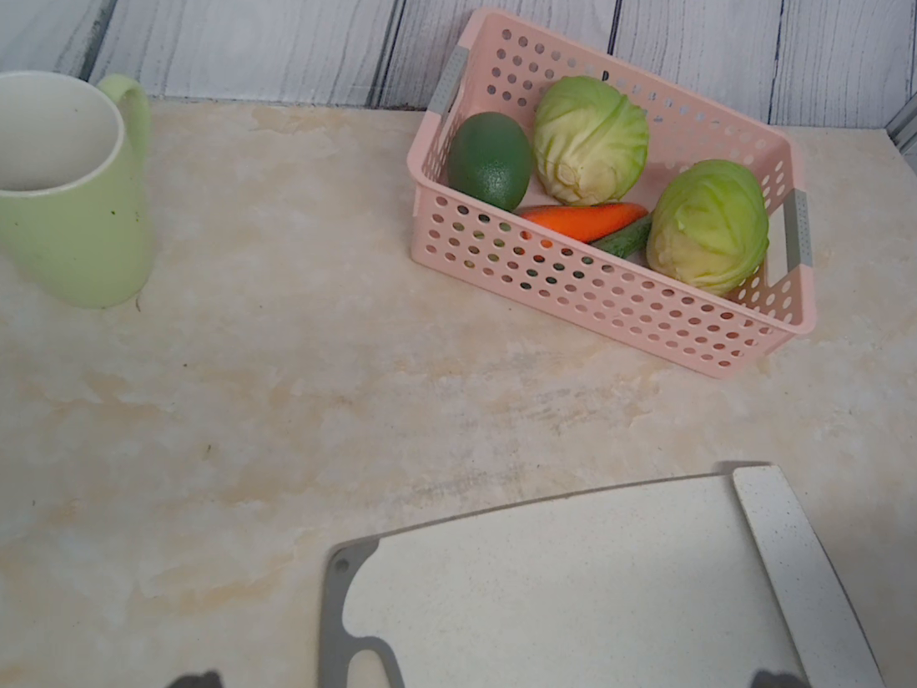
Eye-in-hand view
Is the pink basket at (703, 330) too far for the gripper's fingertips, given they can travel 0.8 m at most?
no

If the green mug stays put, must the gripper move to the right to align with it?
no

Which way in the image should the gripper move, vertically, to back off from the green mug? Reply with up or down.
down

